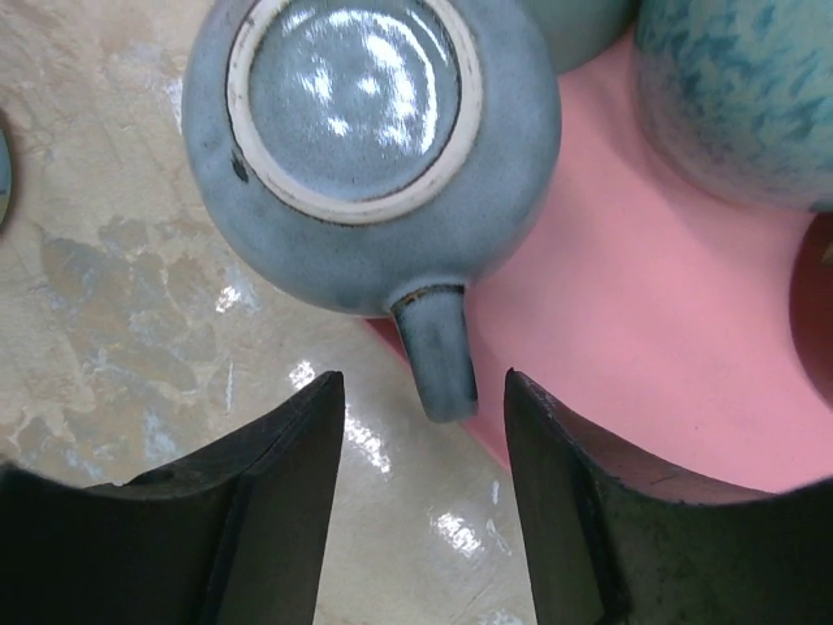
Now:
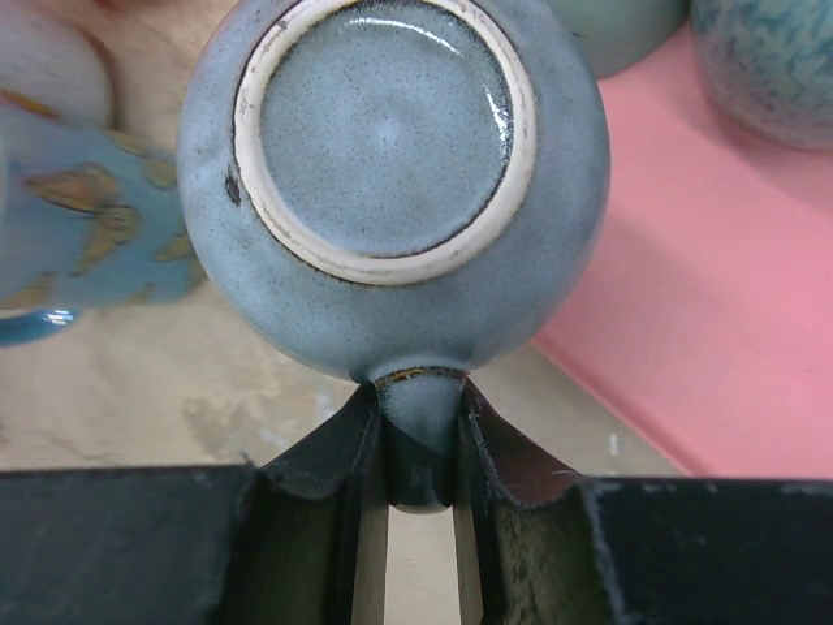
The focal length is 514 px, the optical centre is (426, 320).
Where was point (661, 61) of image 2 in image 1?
[596, 73]
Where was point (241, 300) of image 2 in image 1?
moved
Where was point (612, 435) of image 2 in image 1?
[495, 483]
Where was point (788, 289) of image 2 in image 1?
[688, 345]
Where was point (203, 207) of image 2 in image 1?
moved
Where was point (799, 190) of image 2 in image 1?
[713, 243]
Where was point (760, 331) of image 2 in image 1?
[657, 386]
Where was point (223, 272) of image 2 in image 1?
moved
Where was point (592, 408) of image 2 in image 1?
[477, 453]
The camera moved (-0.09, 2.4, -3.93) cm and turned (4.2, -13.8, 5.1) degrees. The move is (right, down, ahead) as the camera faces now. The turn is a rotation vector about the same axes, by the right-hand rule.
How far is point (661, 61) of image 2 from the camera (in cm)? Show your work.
Match in image 1: (596, 73)
Lens distortion: small
Corrected for the turn = (596, 73) rotated by (-4.2, 13.8, -5.1) degrees = (715, 73)
Parallax in x = 715 - 661 = 54 px
Pixels from centre = 715 - 426 = 289 px
Depth = (focal length · move right - pixels from centre · move ahead) / parallax = (514 · (-0.09) - 289 · (-3.93)) / 54 = (-46.26 - (-1135.77)) / 54 = 1089.51 / 54 = 20.2 cm
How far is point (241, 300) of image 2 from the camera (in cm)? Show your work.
Match in image 1: it moved, so can't triangulate
Depth by eye ≈ 10.0 cm
